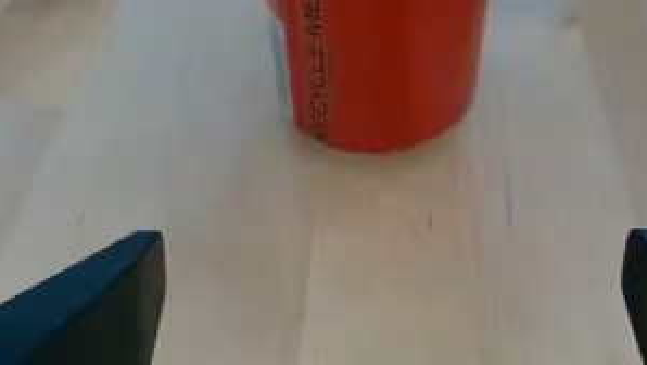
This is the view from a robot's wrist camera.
Of the surface at (637, 127) and the surface at (51, 42), the shallower in depth is the surface at (637, 127).
From where the picture was taken, the surface at (415, 344) is about 7 inches away.
Weighing the surface at (383, 207) against the surface at (519, 57) for camera distance, the nearer is the surface at (383, 207).
